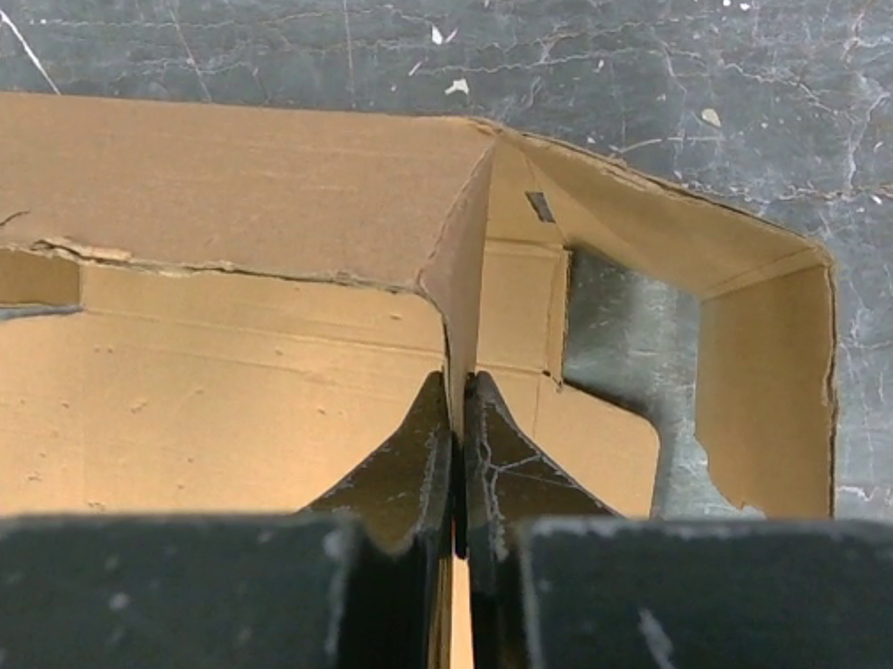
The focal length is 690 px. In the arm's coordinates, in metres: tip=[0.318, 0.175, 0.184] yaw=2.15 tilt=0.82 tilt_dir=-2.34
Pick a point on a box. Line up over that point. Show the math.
Box: pixel (267, 383)
Where the gripper would land: (550, 314)
Error right in the image ≈ -0.148 m
Error up in the image ≈ -0.040 m
Image right, in the arm's axes = (cos(yaw), sin(yaw)) = (cos(2.15), sin(2.15)) = (-0.547, 0.837)
Image up, in the arm's axes = (-sin(yaw), cos(yaw)) = (-0.837, -0.547)
Move = error right * image right + error up * image up = -0.148 * (-0.547, 0.837) + (-0.040) * (-0.837, -0.547) = (0.114, -0.102) m
New position = tip + move = (0.318, 0.175) + (0.114, -0.102) = (0.432, 0.073) m
Distance to move = sqrt(0.114^2 + (-0.102)^2) = 0.153 m
Lined up already (within 0.02 m)? 0.153 >= 0.02, so no
